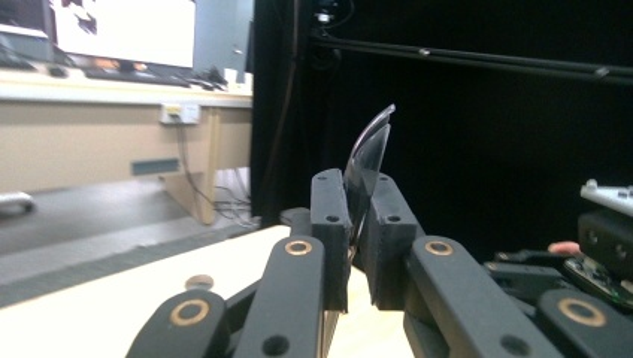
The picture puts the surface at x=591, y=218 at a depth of 22 cm.
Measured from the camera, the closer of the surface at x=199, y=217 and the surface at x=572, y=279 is the surface at x=572, y=279.
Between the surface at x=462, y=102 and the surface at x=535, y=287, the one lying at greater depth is the surface at x=462, y=102.
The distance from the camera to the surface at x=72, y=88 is 116 cm.
